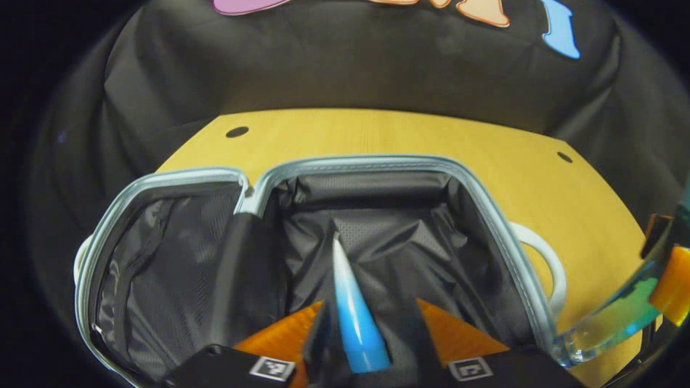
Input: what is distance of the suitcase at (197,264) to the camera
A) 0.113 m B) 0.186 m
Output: B
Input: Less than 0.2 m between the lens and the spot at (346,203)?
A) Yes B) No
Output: B
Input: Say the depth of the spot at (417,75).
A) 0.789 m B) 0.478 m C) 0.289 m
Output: B
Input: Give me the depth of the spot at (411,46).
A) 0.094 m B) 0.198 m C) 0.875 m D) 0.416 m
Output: D
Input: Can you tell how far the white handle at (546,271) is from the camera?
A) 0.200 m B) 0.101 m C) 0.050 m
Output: A
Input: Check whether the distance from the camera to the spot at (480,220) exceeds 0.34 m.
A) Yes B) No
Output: B
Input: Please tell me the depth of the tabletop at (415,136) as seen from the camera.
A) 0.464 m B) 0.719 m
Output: A
